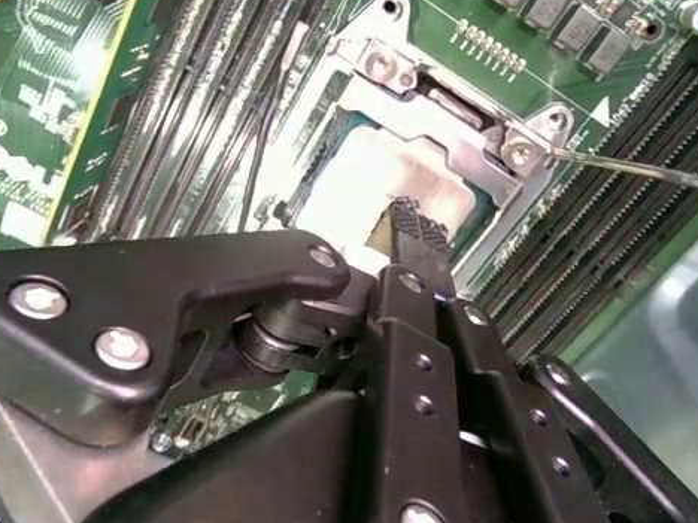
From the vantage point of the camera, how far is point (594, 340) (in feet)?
0.663

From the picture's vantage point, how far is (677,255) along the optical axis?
7.37 inches

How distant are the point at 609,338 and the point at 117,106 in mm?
169

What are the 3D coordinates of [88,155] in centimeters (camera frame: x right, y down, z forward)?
(-6.7, -2.7, 15.3)

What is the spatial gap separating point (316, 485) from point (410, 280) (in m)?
0.061

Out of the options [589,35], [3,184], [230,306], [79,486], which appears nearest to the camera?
[79,486]

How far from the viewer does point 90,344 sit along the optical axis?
2.66 inches

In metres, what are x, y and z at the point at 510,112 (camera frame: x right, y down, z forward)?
(0.046, -0.042, 0.169)

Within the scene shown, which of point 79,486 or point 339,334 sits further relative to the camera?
point 339,334

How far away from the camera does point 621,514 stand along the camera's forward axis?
0.100 m

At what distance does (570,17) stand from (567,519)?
126 millimetres

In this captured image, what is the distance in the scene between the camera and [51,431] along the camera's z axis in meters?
0.068

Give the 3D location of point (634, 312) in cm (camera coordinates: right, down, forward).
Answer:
(9.6, 1.7, 19.6)

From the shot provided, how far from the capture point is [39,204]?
189 mm

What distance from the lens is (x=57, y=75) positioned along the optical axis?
0.169m

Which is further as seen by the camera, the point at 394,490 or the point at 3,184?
the point at 3,184

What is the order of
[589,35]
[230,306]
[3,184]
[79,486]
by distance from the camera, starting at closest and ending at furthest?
[79,486] < [230,306] < [589,35] < [3,184]

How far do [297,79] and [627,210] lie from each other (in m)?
0.106

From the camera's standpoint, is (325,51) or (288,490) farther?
(325,51)

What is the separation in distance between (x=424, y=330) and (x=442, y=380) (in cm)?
1.6

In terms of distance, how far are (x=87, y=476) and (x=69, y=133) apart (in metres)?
0.139

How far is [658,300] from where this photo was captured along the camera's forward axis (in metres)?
0.190

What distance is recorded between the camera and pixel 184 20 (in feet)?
0.517
